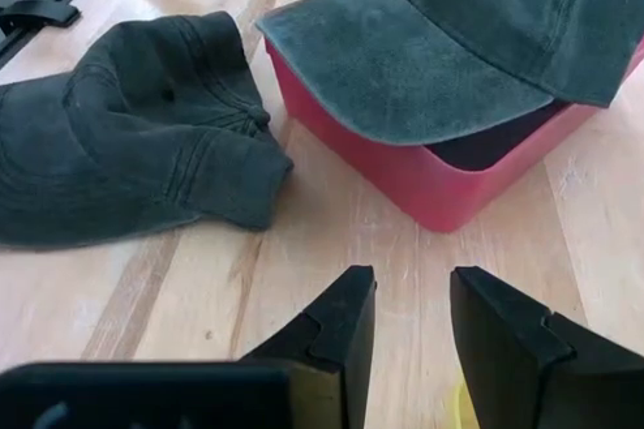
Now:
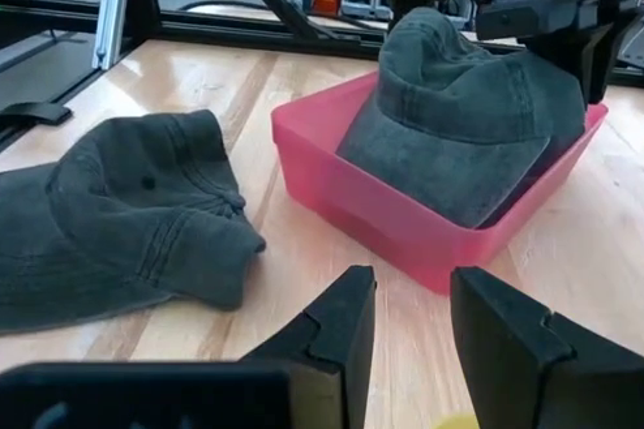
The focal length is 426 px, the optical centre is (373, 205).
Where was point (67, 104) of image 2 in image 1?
[73, 2]
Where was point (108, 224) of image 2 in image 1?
[130, 144]
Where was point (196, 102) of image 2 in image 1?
[211, 0]
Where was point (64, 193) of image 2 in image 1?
[82, 109]
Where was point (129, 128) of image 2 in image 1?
[142, 34]
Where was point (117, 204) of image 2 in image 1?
[138, 121]
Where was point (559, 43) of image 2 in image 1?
moved
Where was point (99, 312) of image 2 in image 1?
[131, 231]
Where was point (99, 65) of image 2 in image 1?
out of view
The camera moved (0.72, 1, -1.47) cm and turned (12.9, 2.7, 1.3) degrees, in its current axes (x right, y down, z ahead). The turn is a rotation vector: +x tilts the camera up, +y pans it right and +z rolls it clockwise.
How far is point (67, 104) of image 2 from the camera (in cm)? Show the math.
Match in image 1: (73, 2)
Lens distortion: small
With the camera's turn undone = (73, 2) rotated by (-12.9, -2.7, -1.3) degrees = (63, 112)
Parallax in y = 112 − 104 = 8 px, too small to triangulate
Estimated depth ≈ 41.8 cm
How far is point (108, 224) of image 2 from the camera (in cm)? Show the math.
Match in image 1: (130, 144)
Lens distortion: small
With the camera's turn undone = (130, 144) rotated by (-12.9, -2.7, -1.3) degrees = (104, 246)
Parallax in y = 246 − 224 = 22 px
Pixels from centre = 246 − 205 = 41 px
Depth = (focal length × move down − pixels from centre × move ahead) ÷ parallax = (426 × 1 − 41 × (-1.47)) ÷ 22 = (426 − (-60.27)) ÷ 22 = 486.27 ÷ 22 = 22.1 cm
